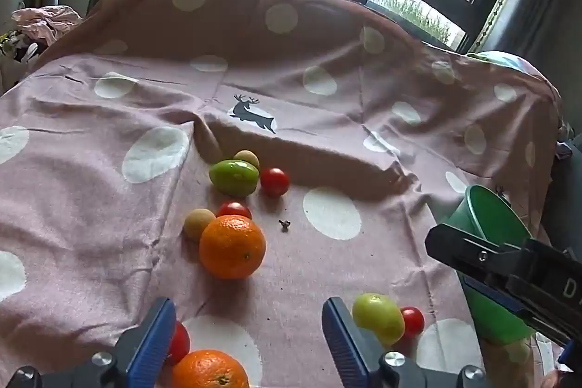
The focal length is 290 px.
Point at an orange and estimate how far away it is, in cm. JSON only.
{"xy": [233, 243], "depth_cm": 18.2}
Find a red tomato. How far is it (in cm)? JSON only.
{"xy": [274, 182], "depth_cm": 26.8}
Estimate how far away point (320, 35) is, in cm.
45.8
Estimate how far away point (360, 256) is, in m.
0.26
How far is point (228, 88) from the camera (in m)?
0.39
